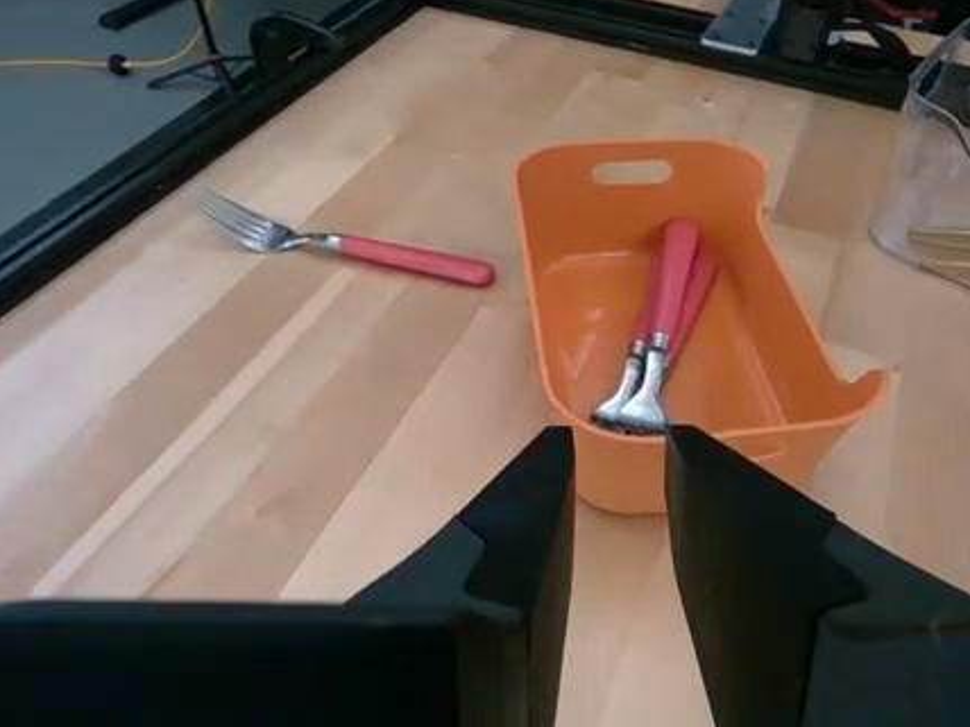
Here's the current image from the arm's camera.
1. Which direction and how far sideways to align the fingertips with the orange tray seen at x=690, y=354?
The left/right displacement of the orange tray seen at x=690, y=354 relative to the tool tip is 68 millimeters right.
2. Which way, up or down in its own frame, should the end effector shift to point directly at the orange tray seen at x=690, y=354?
To aim directly at the orange tray seen at x=690, y=354, the end effector must shift, in its own frame, down.
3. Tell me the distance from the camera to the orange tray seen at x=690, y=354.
The range from the camera to the orange tray seen at x=690, y=354 is 407 millimeters.
